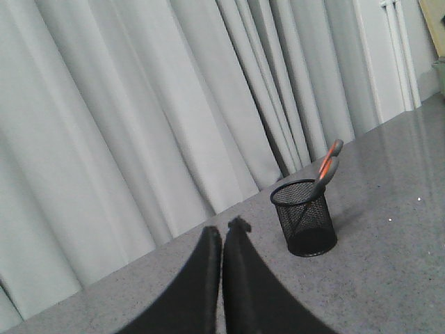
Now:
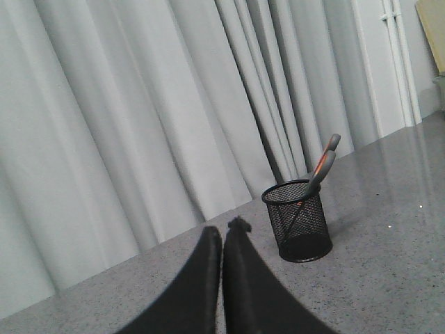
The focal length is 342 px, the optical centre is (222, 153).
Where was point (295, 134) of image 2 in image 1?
[298, 125]
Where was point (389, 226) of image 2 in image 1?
[390, 219]
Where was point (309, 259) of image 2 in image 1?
[315, 254]
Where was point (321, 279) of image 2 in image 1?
[328, 273]
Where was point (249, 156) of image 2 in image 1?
[254, 149]
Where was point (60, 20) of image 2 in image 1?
[67, 30]
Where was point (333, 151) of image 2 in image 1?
[336, 156]
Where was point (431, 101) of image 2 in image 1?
[430, 84]
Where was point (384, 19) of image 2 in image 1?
[384, 6]
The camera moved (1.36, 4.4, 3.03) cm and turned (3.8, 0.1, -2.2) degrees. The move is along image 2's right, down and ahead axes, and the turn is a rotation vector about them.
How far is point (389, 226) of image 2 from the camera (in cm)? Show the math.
Same point in image 1: (390, 219)
Lens distortion: small
With the camera's turn undone = (390, 219) rotated by (-3.8, -0.1, 2.2) degrees = (389, 249)
Shift in y = 249 - 226 = 23 px
Pixels from centre = 249 - 153 = 96 px
Depth = (focal length * move down - pixels from centre * move ahead) / shift = (342 * 4.4 - 96 * 3.03) / 23 = (1504.8 - 290.88) / 23 = 1213.92 / 23 = 52.8 cm
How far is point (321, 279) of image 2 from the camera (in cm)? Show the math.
Same point in image 1: (328, 273)
Lens distortion: small
With the camera's turn undone = (328, 273) rotated by (-3.8, -0.1, 2.2) degrees = (325, 303)
Shift in y = 303 - 279 = 24 px
Pixels from centre = 303 - 153 = 150 px
Depth = (focal length * move down - pixels from centre * move ahead) / shift = (342 * 4.4 - 150 * 3.03) / 24 = (1504.8 - 454.5) / 24 = 1050.3 / 24 = 43.8 cm
